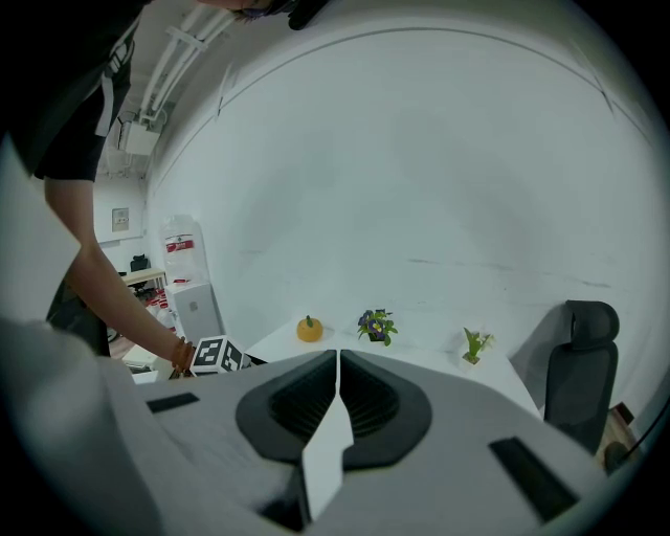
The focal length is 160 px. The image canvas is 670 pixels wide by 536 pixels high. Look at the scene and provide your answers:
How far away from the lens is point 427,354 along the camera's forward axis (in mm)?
462

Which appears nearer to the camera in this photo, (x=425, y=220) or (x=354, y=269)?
(x=425, y=220)

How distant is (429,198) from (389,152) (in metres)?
0.20

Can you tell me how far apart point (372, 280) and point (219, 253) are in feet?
3.14

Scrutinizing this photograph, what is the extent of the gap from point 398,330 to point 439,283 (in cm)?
21.3

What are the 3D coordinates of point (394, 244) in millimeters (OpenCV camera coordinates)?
(177, -86, 471)

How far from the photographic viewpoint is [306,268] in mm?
616

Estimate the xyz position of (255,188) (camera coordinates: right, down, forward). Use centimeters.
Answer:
(-39.2, -40.0, 65.5)

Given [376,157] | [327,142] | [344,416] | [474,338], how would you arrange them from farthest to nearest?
1. [327,142]
2. [376,157]
3. [474,338]
4. [344,416]

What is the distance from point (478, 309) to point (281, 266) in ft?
2.51

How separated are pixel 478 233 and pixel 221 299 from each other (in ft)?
4.64

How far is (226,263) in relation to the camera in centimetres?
84.9

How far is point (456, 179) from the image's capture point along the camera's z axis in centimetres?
35.9

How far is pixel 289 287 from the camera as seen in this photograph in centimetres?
67.0

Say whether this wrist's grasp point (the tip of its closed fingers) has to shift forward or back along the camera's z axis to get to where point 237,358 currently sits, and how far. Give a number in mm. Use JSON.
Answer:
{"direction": "forward", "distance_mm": 138}

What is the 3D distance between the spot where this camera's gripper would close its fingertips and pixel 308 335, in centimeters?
48.0

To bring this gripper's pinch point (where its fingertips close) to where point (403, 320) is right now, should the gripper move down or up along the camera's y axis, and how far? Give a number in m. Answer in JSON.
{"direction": "down", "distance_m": 0.115}

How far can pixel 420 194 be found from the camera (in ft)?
1.35

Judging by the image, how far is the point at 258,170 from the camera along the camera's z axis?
63.2cm

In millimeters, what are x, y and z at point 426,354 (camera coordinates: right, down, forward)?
(306, 284, 464)

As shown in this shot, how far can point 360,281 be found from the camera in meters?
0.54

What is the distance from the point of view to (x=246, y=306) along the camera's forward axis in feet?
2.75

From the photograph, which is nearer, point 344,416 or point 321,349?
point 344,416

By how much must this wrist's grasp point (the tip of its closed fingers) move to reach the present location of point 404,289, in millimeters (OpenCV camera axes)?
(224, 3, 377)

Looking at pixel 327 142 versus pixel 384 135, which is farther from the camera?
pixel 327 142

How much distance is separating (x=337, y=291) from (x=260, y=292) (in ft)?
1.44

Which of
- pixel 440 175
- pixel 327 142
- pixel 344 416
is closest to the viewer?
pixel 344 416
